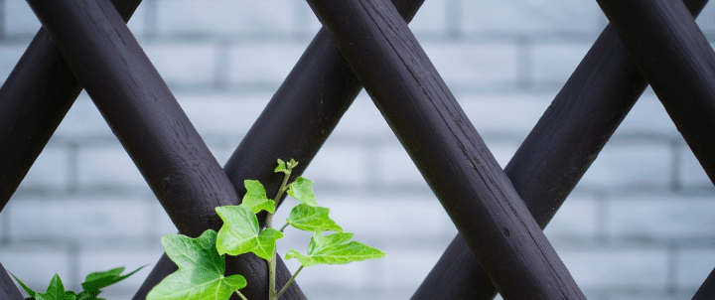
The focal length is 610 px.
The longest visible dimension of the brick near <77, 219> is 19 cm.
